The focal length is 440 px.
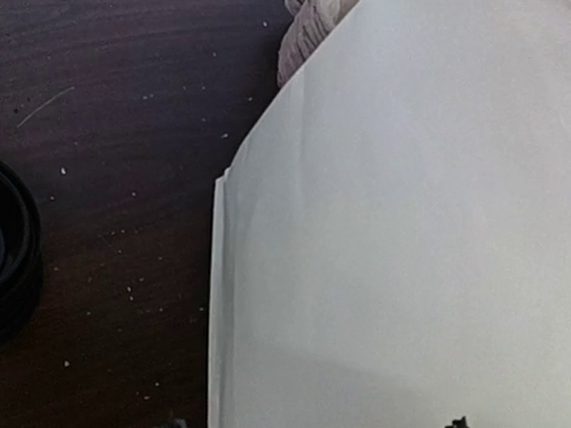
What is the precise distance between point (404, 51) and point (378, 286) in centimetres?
7.9

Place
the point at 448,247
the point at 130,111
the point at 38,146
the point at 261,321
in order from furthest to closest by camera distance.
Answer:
the point at 130,111
the point at 38,146
the point at 261,321
the point at 448,247

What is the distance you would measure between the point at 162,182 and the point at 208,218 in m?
0.041

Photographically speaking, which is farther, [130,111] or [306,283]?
[130,111]

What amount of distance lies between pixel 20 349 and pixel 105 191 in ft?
0.375

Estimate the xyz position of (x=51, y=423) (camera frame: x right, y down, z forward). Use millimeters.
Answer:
(-126, 110, 194)

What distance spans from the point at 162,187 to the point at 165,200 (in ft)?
0.033

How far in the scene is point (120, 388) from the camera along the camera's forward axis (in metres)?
0.218

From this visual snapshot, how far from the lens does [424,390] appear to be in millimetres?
101

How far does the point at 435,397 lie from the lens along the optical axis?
97 mm

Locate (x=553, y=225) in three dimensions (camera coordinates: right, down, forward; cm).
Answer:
(5.7, 0.2, 8.2)

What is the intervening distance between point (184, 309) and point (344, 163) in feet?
0.484

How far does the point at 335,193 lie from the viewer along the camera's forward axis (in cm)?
15.6

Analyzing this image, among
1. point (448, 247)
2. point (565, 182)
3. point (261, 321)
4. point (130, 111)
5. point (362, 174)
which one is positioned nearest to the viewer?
point (565, 182)

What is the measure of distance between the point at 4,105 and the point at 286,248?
24.9cm

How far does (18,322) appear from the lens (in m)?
0.197

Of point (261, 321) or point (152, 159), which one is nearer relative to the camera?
point (261, 321)

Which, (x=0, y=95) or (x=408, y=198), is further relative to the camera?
(x=0, y=95)

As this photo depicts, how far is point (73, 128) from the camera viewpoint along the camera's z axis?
0.937ft

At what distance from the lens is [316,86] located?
0.188 m

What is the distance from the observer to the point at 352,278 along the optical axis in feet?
0.454

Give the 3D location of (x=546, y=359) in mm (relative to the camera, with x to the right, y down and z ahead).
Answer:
(53, 30, 75)

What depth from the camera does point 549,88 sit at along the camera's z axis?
0.087 meters
